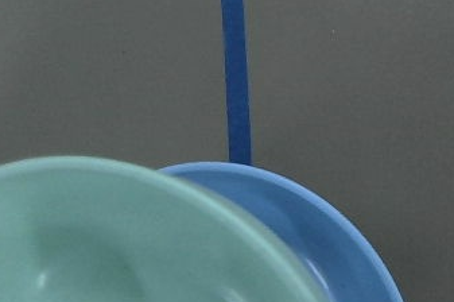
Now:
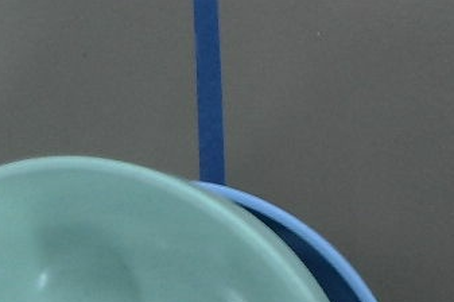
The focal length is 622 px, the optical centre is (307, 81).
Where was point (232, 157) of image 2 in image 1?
[257, 141]
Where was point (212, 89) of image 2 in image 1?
[239, 81]
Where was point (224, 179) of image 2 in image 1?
[250, 161]
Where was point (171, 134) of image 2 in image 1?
[203, 121]
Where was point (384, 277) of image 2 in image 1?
[395, 244]
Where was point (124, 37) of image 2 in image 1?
[160, 36]
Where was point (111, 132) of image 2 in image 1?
[149, 121]
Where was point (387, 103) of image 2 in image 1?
[395, 91]
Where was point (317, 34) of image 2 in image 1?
[332, 31]
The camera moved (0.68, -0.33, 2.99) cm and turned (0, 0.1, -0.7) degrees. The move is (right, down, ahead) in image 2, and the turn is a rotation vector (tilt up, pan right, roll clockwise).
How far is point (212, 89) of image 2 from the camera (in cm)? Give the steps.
In image 1: (239, 81)
Lens distortion: small
With the camera's turn undone = (239, 81) rotated by (0, -0.1, 0.7) degrees = (238, 80)
Parallax in x = 238 - 212 = 26 px
Pixels from centre = 238 - 307 = -69 px
Depth = (focal length × move right - pixels from centre × move ahead) / parallax = (622 × 0.68 - (-69) × 2.99) / 26 = (422.96 - (-206.31)) / 26 = 629.27 / 26 = 24.2 cm
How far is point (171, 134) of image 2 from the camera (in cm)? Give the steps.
In image 1: (203, 121)
Lens distortion: small
With the camera's turn undone = (203, 121) rotated by (0, -0.1, 0.7) degrees = (201, 120)
Parallax in x = 201 - 171 = 30 px
Pixels from centre = 201 - 307 = -106 px
Depth = (focal length × move right - pixels from centre × move ahead) / parallax = (622 × 0.68 - (-106) × 2.99) / 30 = (422.96 - (-316.94)) / 30 = 739.9 / 30 = 24.7 cm
